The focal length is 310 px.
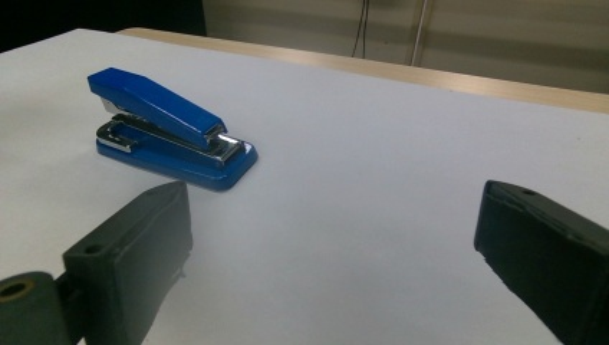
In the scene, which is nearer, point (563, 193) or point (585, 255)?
point (585, 255)

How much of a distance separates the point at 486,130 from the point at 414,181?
10.1 centimetres

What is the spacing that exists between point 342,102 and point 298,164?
106 mm

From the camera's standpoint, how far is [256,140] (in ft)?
0.869

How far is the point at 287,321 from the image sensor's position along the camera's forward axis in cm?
14.9

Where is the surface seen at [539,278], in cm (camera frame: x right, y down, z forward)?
(5.5, 2.5, 7.2)

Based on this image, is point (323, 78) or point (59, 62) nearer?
point (323, 78)

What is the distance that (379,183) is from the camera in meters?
0.221

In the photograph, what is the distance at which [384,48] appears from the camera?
1373 millimetres

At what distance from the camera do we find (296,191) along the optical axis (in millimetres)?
216

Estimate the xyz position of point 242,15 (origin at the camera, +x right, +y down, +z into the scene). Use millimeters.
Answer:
(-296, -749, 1486)

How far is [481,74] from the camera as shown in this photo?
4.250ft

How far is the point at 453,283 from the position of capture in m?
0.161

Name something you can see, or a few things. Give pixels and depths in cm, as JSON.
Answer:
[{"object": "stapler", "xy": [168, 130], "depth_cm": 22.3}]

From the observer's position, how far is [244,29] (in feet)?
5.003

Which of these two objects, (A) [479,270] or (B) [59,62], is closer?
(A) [479,270]

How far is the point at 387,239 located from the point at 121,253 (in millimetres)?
152

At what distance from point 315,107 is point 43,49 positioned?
43.0cm
